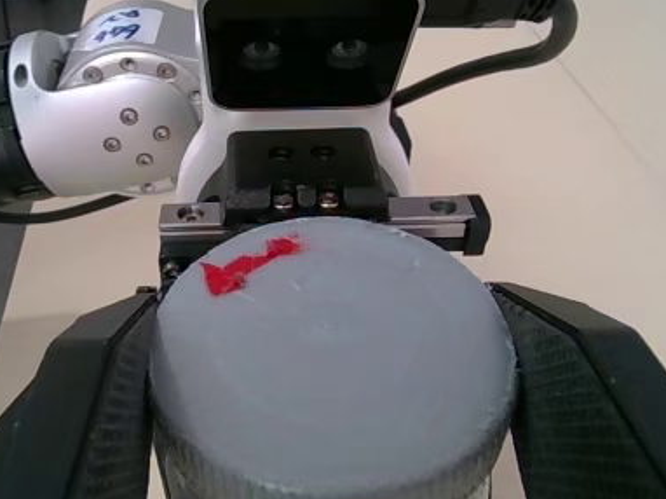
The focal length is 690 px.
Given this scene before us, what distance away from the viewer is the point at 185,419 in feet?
0.263

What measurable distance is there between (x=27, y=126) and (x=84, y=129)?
0.061 ft

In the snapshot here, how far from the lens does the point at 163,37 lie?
0.708 ft

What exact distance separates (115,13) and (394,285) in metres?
0.173

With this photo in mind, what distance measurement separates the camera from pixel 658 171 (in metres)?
0.465

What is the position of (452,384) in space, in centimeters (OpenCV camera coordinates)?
(1.4, 1.6, 8.6)

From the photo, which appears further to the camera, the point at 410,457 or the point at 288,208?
the point at 288,208

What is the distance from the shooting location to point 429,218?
0.154 m

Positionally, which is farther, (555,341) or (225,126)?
(225,126)

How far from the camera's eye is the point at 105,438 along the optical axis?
2.64 inches

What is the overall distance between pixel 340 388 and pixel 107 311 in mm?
32

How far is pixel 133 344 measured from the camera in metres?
0.082

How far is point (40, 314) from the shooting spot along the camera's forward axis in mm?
336

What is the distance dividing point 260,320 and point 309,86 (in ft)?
0.261

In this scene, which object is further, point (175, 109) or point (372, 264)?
point (175, 109)

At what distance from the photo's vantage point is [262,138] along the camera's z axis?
6.54 inches

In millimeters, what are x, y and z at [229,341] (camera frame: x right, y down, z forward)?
(-14, 12, 88)

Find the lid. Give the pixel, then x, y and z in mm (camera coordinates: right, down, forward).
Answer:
(326,358), at (-1, 14, 87)
